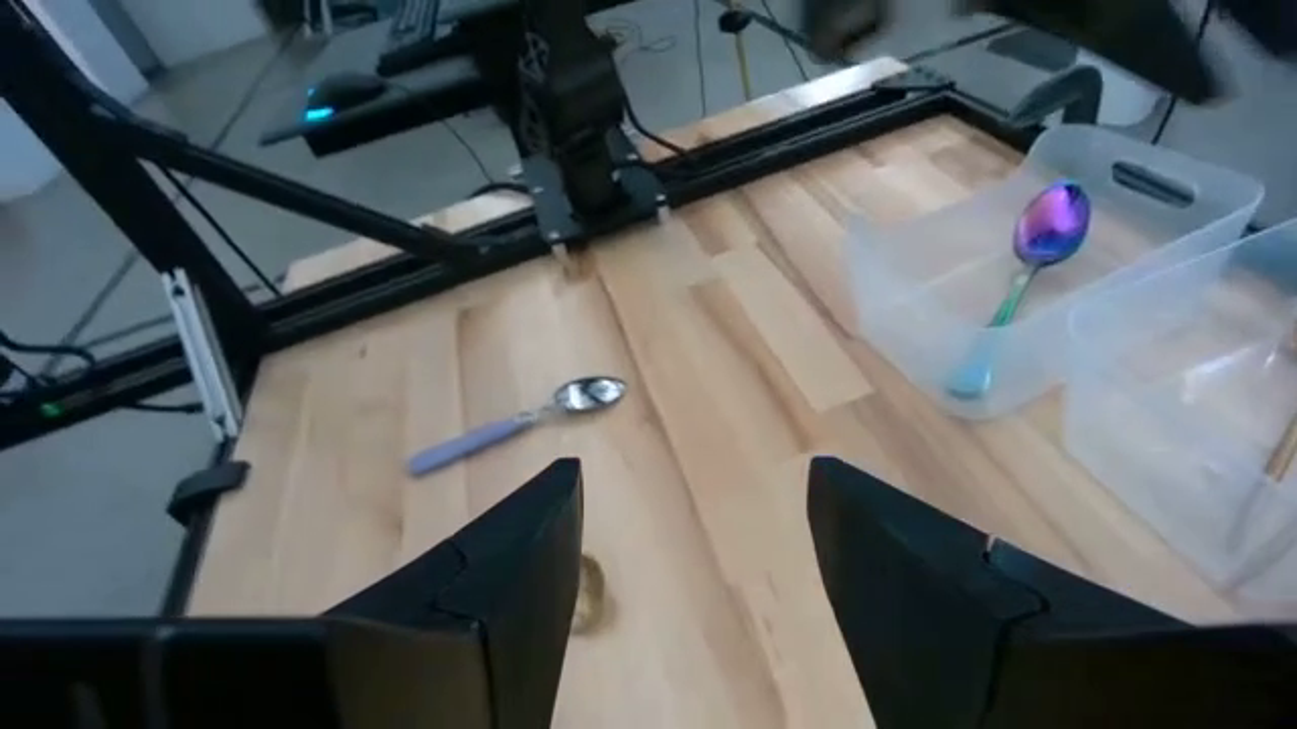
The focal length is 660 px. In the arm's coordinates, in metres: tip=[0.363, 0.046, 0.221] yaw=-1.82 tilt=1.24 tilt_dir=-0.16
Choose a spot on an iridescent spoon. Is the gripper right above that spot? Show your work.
Iridescent spoon: at (1024, 256)
Going straight down, the gripper lands: below the image
Gap right in the image ≈ 0.206 m
Gap up in the image ≈ 0.324 m
Image right, in the arm's axes = (cos(yaw), sin(yaw)) = (cos(-1.82), sin(-1.82)) = (-0.247, -0.969)
Image up, in the arm's axes = (-sin(yaw), cos(yaw)) = (0.969, -0.247)
Move = gap right × image right + gap up × image up = 0.206 × (-0.247, -0.969) + 0.324 × (0.969, -0.247) = (0.263, -0.280) m
New position = tip + move = (0.363, 0.046) + (0.263, -0.280) = (0.626, -0.234) m
Length of the move = √(0.263² + (-0.280)²) = 0.384 m
Lined up (within 0.02 m)? 0.384 ≥ 0.02, so no
